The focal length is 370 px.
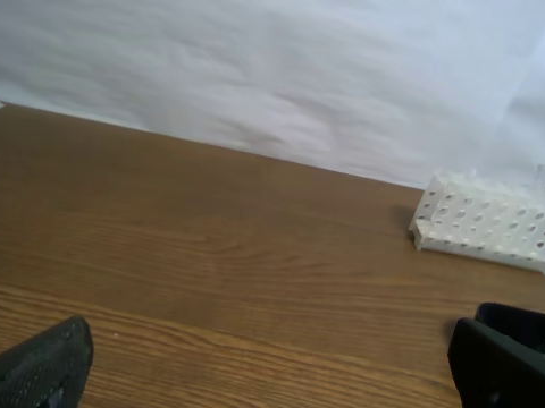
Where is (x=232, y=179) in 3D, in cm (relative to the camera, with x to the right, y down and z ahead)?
(-6.1, -3.7, 55.5)

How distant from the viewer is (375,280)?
1.341 feet

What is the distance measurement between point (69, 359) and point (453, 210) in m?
0.457

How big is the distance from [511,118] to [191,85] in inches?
19.89

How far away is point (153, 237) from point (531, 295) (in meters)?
0.445

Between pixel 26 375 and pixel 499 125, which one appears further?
pixel 499 125

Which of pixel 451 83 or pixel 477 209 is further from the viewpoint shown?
pixel 451 83

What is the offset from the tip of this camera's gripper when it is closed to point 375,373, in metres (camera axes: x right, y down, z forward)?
(0.086, 0.104, 0.206)

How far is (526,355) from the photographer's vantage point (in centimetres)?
7.4

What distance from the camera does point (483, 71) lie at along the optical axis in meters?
0.546

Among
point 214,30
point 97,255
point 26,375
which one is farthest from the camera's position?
point 214,30

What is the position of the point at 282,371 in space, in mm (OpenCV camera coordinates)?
(8, 132, 289)

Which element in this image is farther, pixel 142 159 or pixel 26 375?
pixel 142 159

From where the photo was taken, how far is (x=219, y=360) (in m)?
0.288

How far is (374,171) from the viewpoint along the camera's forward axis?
2.077 ft

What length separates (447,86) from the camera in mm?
558

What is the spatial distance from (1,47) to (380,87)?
0.613 meters

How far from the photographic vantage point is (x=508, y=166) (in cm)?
60.8

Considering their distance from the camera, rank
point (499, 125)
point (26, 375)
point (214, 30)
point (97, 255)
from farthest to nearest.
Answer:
point (499, 125)
point (214, 30)
point (97, 255)
point (26, 375)

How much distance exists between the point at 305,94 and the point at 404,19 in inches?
6.74

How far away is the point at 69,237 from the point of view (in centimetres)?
37.9

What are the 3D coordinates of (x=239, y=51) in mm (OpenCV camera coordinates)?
(-50, -231, 554)

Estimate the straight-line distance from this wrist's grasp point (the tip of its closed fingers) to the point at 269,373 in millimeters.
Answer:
213

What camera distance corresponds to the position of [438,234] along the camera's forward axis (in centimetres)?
47.0

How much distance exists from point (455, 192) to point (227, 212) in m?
0.281

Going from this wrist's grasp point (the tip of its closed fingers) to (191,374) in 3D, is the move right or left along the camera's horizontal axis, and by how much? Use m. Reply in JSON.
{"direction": "left", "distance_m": 0.060}

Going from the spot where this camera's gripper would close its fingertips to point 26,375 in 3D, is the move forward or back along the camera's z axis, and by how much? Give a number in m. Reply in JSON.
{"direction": "back", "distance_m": 0.022}
